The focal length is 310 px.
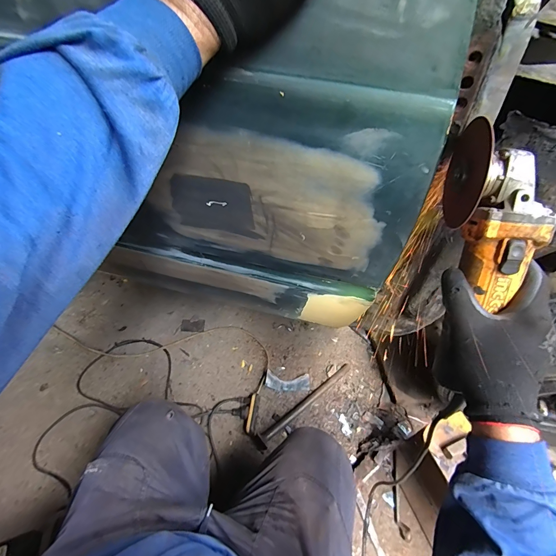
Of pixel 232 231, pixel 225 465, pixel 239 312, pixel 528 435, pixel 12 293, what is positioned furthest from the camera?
pixel 239 312

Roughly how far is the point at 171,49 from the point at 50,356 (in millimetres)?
1147

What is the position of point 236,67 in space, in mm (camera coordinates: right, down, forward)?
(-37, -189, 279)

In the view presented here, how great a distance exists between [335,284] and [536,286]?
23.3 centimetres

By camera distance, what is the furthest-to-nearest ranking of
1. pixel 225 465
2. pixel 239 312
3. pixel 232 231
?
pixel 239 312 → pixel 225 465 → pixel 232 231

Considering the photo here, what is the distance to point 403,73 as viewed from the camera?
25.5cm

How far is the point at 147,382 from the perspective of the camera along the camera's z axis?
39.37 inches

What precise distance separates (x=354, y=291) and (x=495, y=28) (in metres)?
0.32

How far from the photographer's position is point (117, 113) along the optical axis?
0.19 m

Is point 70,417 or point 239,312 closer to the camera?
point 70,417

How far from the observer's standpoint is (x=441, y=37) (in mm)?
238

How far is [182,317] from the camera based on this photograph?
116.2 centimetres

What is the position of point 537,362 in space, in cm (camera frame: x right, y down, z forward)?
(24.0, 7.9, 28.9)

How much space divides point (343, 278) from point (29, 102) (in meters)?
0.38

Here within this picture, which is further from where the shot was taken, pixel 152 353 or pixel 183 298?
pixel 183 298

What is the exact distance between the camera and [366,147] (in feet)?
0.97

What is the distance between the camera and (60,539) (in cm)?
46.5

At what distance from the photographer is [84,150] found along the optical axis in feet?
0.62

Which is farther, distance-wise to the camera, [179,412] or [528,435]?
[179,412]

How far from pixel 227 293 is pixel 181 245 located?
146mm

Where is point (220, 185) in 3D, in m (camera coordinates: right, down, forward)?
(-0.068, -0.110, 0.369)

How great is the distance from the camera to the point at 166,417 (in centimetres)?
67.5

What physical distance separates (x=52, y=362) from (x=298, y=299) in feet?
3.11
